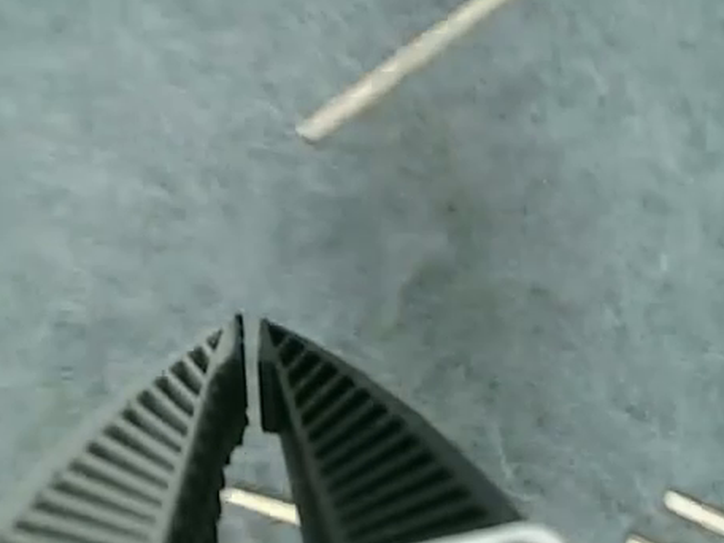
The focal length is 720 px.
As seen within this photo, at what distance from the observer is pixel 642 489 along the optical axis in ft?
0.864

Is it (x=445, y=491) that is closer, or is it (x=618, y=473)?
(x=445, y=491)

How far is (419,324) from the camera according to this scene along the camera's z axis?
26.7 centimetres

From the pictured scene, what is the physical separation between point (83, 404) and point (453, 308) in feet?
0.450

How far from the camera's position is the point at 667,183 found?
0.292 m

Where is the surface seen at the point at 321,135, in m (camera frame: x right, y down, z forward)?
(-0.016, -0.053, 0.280)

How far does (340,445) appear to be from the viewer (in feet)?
0.317

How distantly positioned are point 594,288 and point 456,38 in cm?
11.4

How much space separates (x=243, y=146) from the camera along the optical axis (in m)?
0.275

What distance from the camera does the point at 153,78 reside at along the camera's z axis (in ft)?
0.911

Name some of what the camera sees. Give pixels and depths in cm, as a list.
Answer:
- lone chopstick (480, 2): 30.1 cm

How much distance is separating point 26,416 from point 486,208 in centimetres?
18.4

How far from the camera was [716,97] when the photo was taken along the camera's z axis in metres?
0.304

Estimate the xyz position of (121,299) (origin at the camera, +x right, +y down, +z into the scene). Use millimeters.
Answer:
(-87, 10, 257)

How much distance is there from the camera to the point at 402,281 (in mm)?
270

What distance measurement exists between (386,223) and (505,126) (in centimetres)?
6.4
